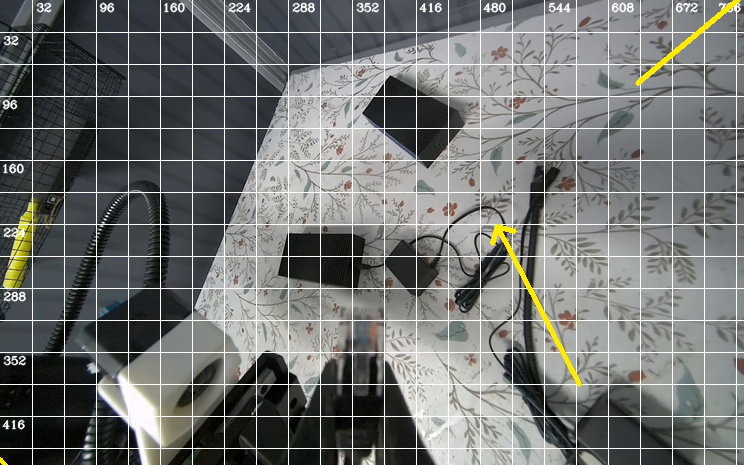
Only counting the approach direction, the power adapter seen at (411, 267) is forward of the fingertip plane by 0.17 metres.
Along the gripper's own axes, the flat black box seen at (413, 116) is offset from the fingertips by 0.08 metres to the right, 0.05 metres up and 0.30 metres forward.
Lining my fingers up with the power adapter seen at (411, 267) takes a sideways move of 0.06 metres to the right.
